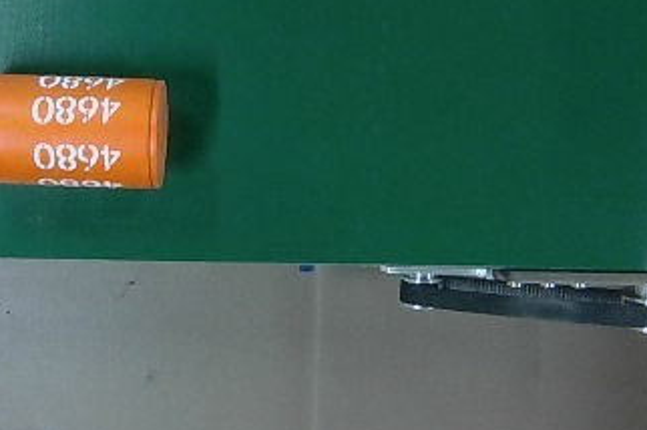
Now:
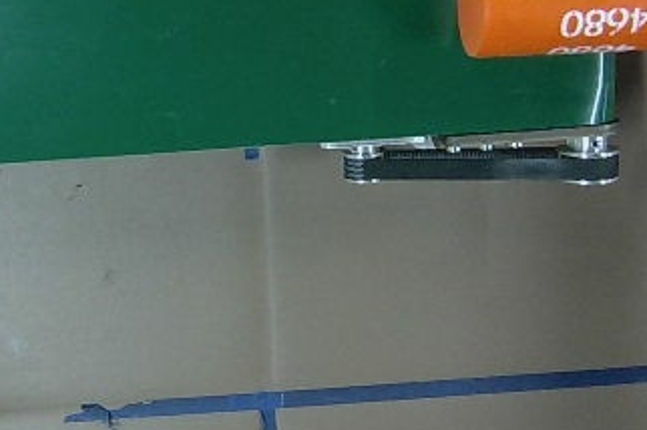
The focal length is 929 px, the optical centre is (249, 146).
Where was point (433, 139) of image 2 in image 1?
[494, 272]
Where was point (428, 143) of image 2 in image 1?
[489, 275]
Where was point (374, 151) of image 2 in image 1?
[432, 278]
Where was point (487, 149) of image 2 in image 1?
[549, 287]
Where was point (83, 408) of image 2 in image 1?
out of view
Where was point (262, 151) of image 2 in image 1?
[318, 268]
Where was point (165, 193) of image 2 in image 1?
[216, 299]
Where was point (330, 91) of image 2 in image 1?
[395, 216]
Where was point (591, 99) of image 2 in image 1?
out of view
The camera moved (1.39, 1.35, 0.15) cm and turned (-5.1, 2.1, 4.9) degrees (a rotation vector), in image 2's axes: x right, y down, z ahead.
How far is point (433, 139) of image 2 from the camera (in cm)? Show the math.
Same point in image 1: (494, 272)
Lens distortion: small
Corrected for the turn = (494, 272) rotated by (5.1, -2.1, -4.9) degrees = (463, 168)
Parallax in x = 463 − 433 = 30 px
Pixels from centre = 463 − 249 = 214 px
Depth = (focal length × move right − pixels from centre × move ahead) / parallax = (929 × 1.39 − 214 × 0.15) / 30 = (1291.31 − 32.1) / 30 = 1259.21 / 30 = 42.0 cm
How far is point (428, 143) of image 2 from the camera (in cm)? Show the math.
Same point in image 1: (489, 275)
Lens distortion: small
Corrected for the turn = (489, 275) rotated by (5.1, -2.1, -4.9) degrees = (458, 172)
Parallax in x = 458 − 428 = 30 px
Pixels from centre = 458 − 249 = 209 px
Depth = (focal length × move right − pixels from centre × move ahead) / parallax = (929 × 1.39 − 209 × 0.15) / 30 = (1291.31 − 31.35) / 30 = 1259.96 / 30 = 42.0 cm
